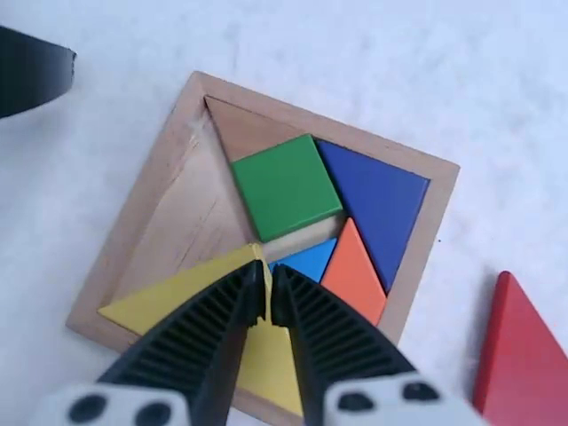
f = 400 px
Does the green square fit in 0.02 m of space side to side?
Nope
